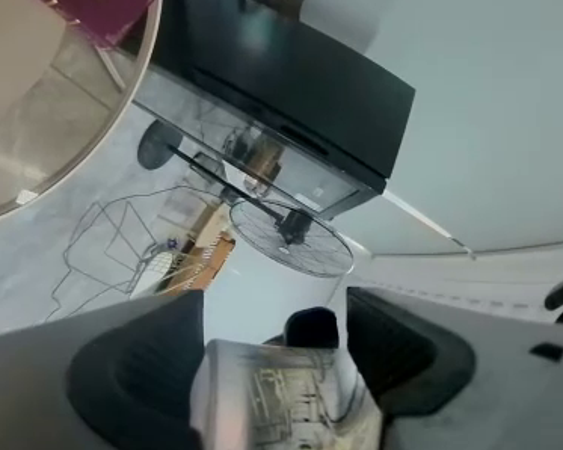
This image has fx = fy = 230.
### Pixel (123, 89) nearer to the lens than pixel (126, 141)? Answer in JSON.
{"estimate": true}

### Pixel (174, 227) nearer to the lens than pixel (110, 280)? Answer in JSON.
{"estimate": false}

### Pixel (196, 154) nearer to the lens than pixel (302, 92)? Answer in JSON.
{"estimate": false}

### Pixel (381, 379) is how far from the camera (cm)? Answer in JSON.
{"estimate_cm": 7.6}

